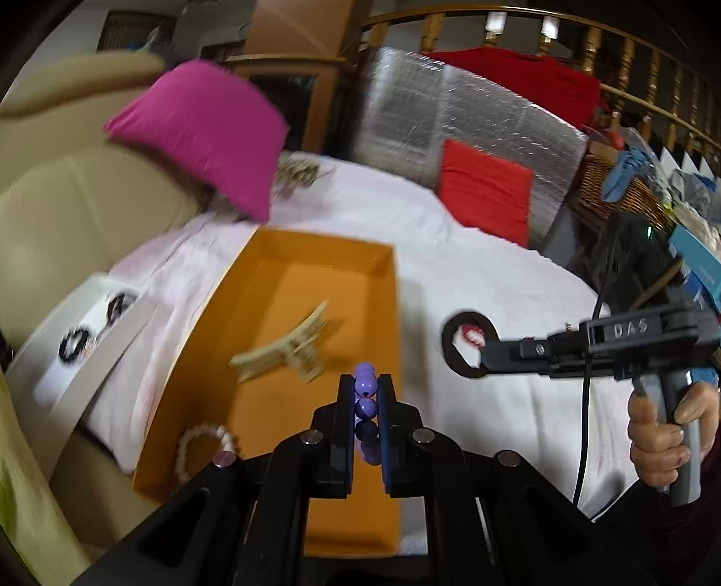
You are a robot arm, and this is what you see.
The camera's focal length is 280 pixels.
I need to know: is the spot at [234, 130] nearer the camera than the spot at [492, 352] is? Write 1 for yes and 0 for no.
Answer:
0
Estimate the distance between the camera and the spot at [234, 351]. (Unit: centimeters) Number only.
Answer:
28.4
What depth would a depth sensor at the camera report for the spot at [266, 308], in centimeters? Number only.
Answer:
34.1
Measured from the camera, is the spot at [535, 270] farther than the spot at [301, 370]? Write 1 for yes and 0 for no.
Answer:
1
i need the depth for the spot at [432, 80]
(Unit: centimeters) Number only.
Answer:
84.9
